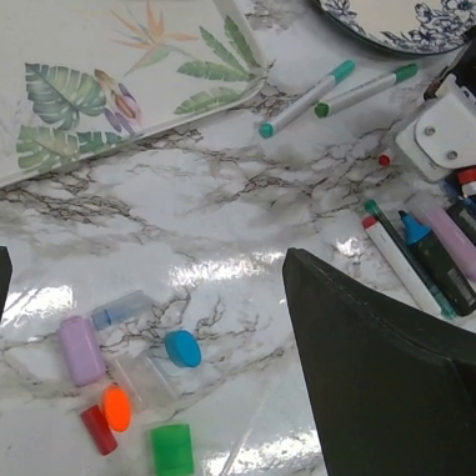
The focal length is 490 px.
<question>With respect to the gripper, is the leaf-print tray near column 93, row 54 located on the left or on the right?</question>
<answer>left</answer>
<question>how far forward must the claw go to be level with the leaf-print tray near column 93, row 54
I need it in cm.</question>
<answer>26.9</answer>
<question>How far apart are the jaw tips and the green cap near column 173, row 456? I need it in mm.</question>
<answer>228</answer>
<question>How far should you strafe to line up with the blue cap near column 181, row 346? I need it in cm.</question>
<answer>right: 1.6</answer>
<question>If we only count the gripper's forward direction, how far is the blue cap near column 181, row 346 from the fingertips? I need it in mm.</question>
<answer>51</answer>
